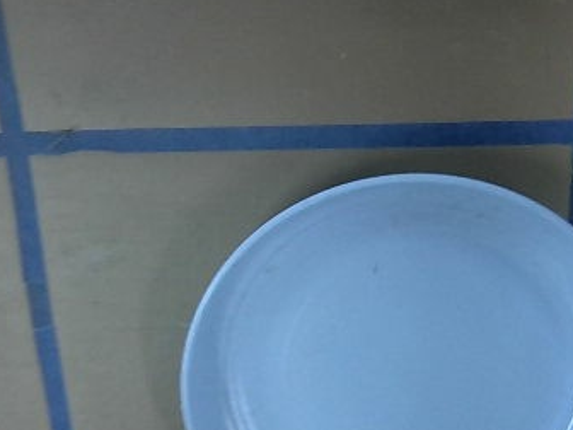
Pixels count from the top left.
Please report the distance between the lens and the point at x=214, y=43.
A. 324 millimeters B. 557 millimeters
A
How far apart are the point at x=555, y=202 and the point at x=214, y=43 in real space, point to point?
A. 155 millimeters B. 271 millimeters C. 88 millimeters
A
Compute the depth of the point at x=265, y=278 in camera coordinates.
A. 205 millimeters B. 342 millimeters
B
please estimate depth for the point at x=154, y=403
A. 79 millimeters B. 173 millimeters C. 817 millimeters D. 376 millimeters
D
camera to the point at x=287, y=319 distance pls
A. 351 millimeters B. 1197 millimeters C. 648 millimeters D. 2211 millimeters
A
